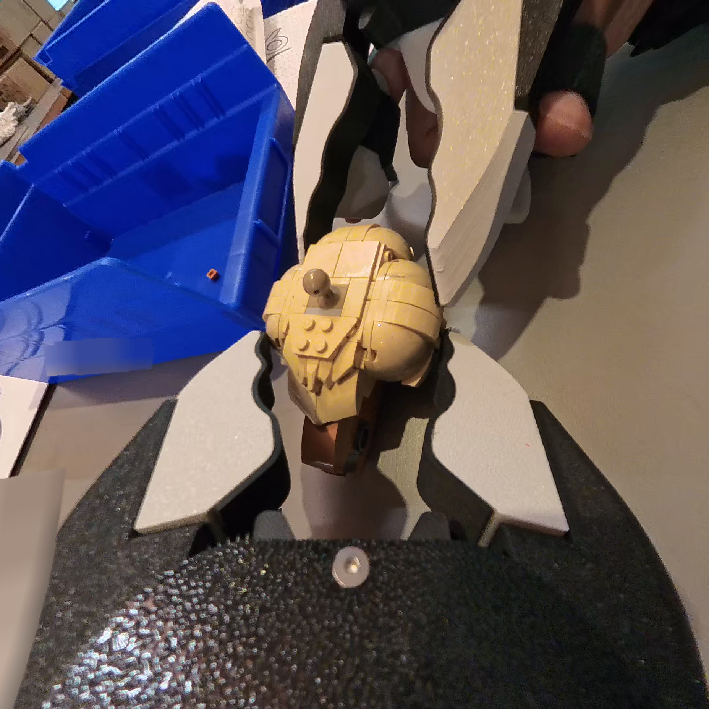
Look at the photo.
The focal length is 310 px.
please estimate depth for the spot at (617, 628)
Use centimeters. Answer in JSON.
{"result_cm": 4.5}
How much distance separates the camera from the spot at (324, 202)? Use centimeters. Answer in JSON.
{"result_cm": 14.0}
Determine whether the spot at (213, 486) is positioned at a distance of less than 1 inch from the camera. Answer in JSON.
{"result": false}
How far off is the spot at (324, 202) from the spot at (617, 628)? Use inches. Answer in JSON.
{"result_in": 6.1}
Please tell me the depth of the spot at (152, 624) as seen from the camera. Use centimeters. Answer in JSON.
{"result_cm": 4.3}
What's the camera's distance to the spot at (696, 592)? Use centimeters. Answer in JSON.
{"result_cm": 9.5}
